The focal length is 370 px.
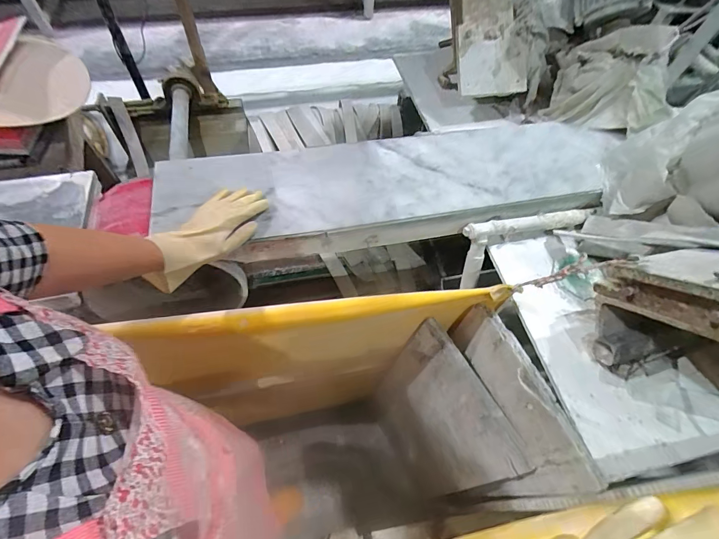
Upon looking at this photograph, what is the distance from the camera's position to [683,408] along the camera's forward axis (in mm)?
550

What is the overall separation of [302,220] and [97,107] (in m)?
0.820

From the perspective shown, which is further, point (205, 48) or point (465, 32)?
point (205, 48)

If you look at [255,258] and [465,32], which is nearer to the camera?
[255,258]

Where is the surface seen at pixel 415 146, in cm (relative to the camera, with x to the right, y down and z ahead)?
(11.2, -24.6, 73.3)

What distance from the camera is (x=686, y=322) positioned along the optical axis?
42.9cm

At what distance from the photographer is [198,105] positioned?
1.115m

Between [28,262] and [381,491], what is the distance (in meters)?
0.997

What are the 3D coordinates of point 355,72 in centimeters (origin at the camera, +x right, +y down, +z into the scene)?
(-2.8, -127.4, 237.0)

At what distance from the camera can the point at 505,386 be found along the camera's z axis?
2.084ft

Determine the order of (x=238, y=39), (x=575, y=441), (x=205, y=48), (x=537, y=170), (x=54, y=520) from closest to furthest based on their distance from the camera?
(x=54, y=520), (x=575, y=441), (x=537, y=170), (x=205, y=48), (x=238, y=39)

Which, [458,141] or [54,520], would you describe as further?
[458,141]

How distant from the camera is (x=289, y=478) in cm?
108.0

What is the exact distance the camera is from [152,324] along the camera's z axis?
0.590 metres

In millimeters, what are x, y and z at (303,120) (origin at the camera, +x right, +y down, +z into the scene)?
(-169, -451, 1110)

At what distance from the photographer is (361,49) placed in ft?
8.072

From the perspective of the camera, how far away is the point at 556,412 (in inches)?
21.00

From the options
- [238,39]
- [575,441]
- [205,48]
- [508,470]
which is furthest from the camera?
[238,39]

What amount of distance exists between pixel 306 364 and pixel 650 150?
80.9cm

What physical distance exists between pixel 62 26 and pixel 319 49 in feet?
4.488

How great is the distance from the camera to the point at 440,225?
0.669m

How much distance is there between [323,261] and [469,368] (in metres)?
0.428

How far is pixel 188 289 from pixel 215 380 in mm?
241
